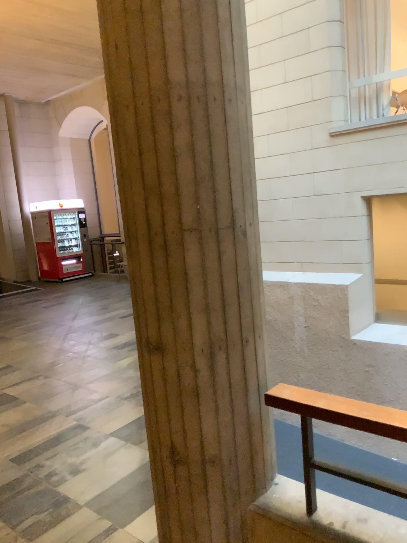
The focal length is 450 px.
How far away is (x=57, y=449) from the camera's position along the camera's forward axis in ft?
10.3

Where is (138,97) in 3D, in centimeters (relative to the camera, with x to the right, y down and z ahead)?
(-22, -57, 152)

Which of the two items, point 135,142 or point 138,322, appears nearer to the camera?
point 135,142

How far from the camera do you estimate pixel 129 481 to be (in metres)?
2.69

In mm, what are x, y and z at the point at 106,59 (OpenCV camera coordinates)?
(-345, -736, 1606)

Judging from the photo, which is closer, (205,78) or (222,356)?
(205,78)

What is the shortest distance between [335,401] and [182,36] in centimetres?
130

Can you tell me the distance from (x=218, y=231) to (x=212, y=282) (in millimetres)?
180

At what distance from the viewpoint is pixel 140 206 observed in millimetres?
1590

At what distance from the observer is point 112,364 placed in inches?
187

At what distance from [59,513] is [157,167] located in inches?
79.7

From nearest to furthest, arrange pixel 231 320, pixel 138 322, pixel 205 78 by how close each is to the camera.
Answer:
pixel 205 78 < pixel 231 320 < pixel 138 322

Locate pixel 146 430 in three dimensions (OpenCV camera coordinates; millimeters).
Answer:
(-227, 666, 1814)

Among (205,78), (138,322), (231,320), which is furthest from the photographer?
(138,322)

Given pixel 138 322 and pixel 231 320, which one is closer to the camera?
pixel 231 320

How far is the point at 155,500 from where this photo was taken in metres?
1.83

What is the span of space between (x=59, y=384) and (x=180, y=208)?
3352mm

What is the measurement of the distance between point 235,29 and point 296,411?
136 centimetres

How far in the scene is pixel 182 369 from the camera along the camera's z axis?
1621 millimetres

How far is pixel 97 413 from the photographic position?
3660 millimetres

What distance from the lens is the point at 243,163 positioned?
1.58m

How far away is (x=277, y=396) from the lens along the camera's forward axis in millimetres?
1625

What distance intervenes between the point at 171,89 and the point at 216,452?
1287mm
